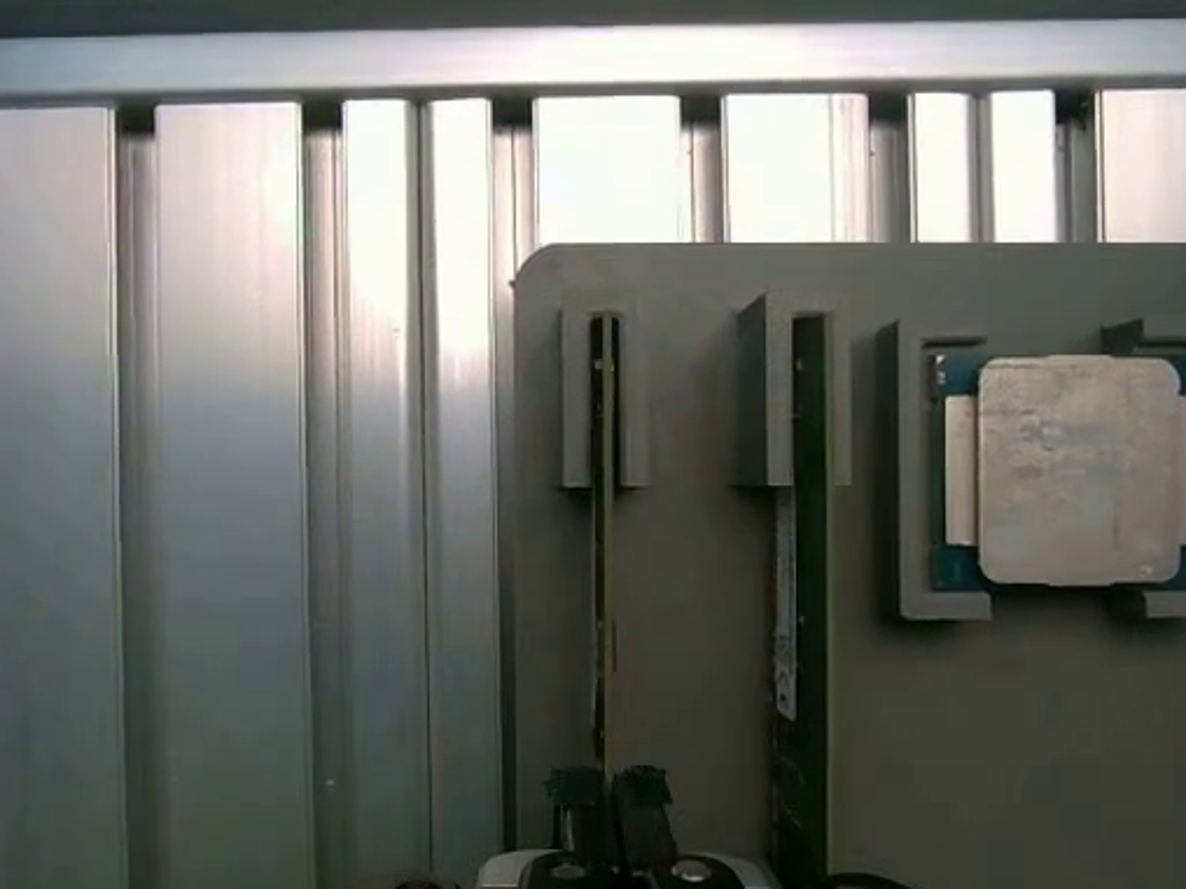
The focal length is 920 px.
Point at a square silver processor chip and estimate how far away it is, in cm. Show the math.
Position in the image: (1077, 477)
Opposite edges: (1079, 358), (1079, 584)
Apparent size = 584 - 358 = 226 px
Real size ≈ 4.3 cm
Depth = focal length × real size / apparent size = 920 × 4.3 / 226 = 17.5 cm
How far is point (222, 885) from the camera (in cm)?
19.2
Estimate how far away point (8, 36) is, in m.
0.196
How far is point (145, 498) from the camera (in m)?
0.195
